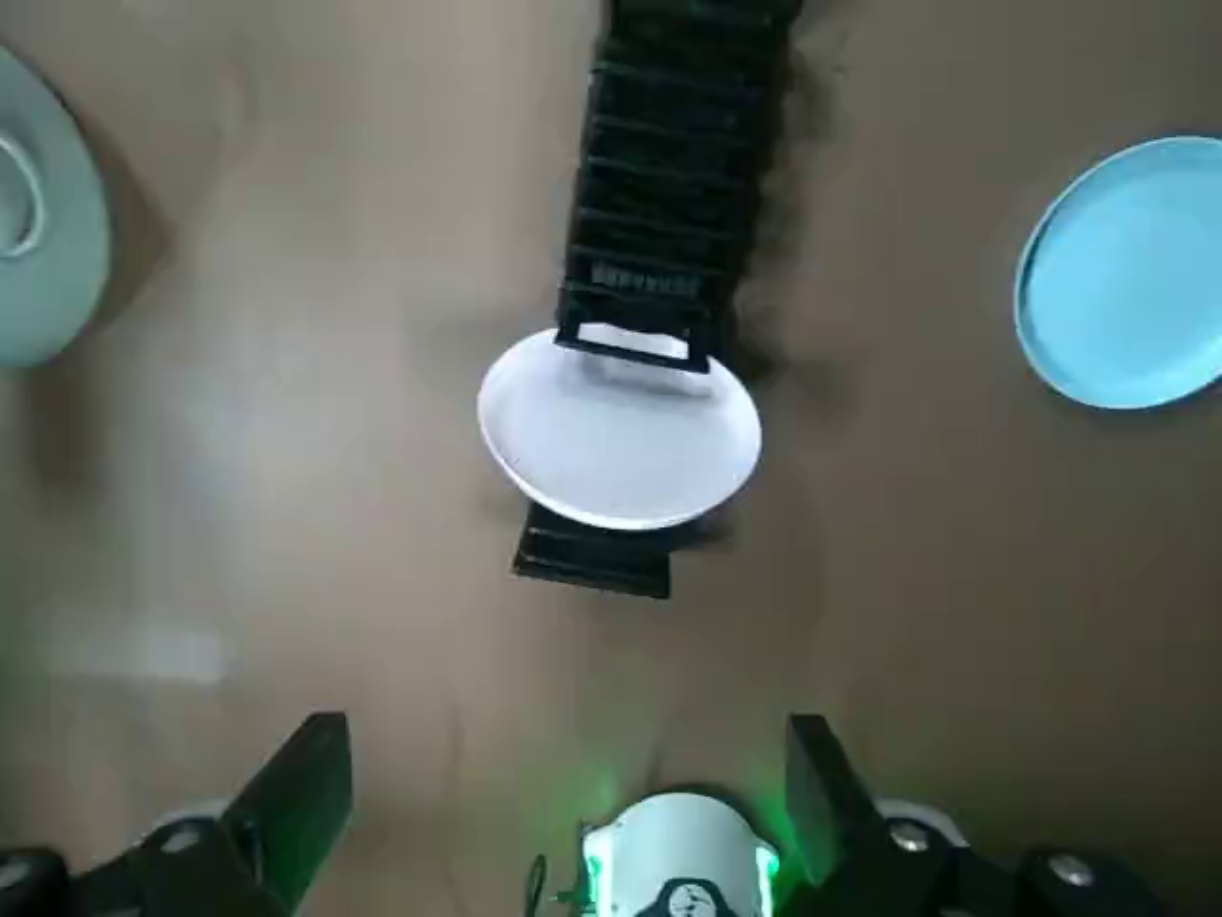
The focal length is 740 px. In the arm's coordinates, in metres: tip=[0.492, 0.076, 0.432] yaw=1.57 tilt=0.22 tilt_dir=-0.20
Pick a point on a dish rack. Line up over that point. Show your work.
Dish rack: at (684, 75)
Going straight down, the gripper lands at: (626, 358)
Offset right in the image ≈ 0.038 m
Offset up in the image ≈ 0.184 m
Image right, in the arm's axes = (cos(yaw), sin(yaw)) = (cos(1.57), sin(1.57)) = (0.001, 1.000)
Image up, in the arm's axes = (-sin(yaw), cos(yaw)) = (-1.000, 0.001)
Move = offset right × image right + offset up × image up = 0.038 × (0.001, 1.000) + 0.184 × (-1.000, 0.001) = (-0.184, 0.038) m
New position = tip + move = (0.492, 0.076) + (-0.184, 0.038) = (0.308, 0.114) m
Distance to move = √((-0.184)² + 0.038²) = 0.188 m
Lined up to begin with (within 0.02 m)? 0.188 ≥ 0.02, so no
